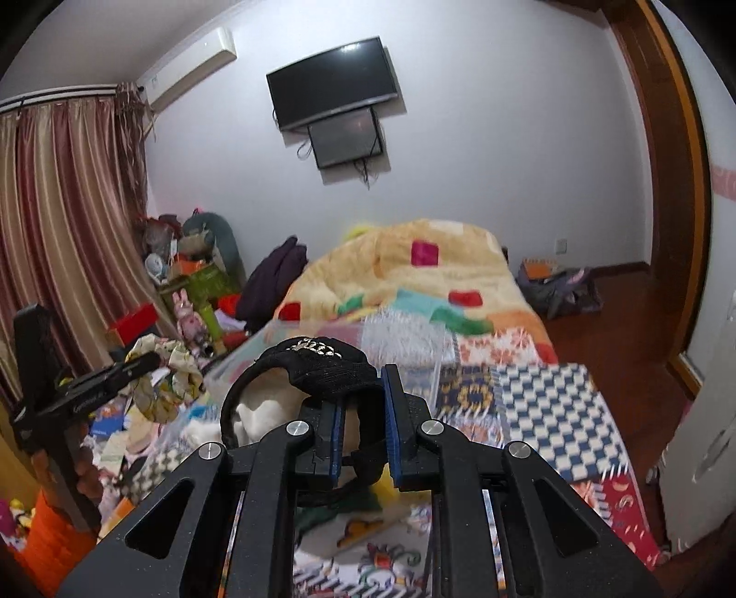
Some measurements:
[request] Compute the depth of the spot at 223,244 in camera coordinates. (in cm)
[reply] Approximately 175.4 cm.
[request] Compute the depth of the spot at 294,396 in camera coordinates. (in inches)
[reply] Around 4.2 in.
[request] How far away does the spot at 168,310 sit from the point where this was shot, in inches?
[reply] The depth is 66.0 in.
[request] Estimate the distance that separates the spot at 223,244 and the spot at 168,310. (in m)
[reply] Just about 0.623 m.
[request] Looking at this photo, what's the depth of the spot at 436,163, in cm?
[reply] It's 143.0 cm away.
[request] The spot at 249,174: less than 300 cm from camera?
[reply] yes
